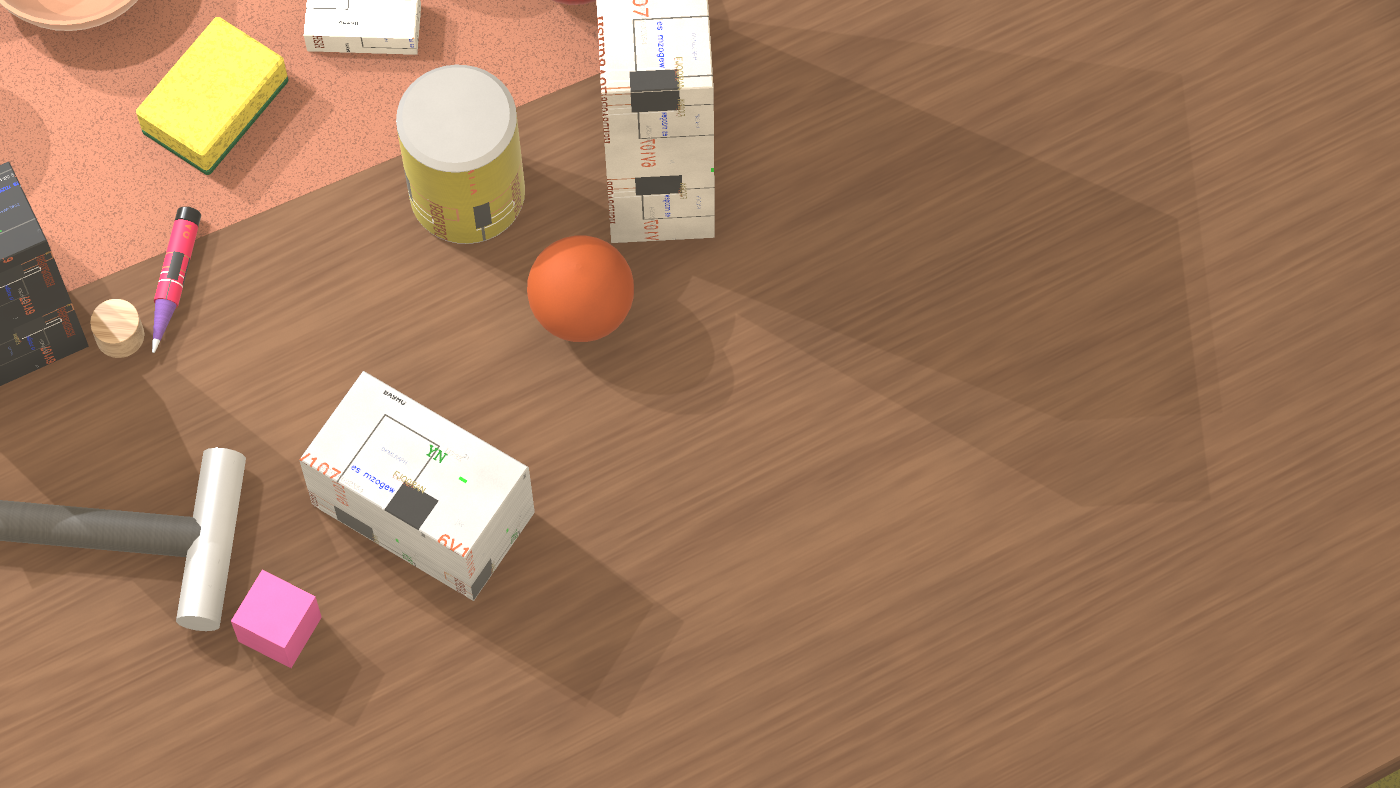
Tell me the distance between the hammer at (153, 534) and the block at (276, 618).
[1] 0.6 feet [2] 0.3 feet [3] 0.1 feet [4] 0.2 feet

[2]

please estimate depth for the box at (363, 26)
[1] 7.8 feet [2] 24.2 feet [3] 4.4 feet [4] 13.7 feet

[1]

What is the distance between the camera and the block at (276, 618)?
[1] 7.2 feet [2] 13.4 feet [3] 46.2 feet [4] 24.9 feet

[1]

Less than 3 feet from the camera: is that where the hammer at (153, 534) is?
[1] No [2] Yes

[1]

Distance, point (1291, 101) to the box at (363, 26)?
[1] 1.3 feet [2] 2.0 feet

[2]

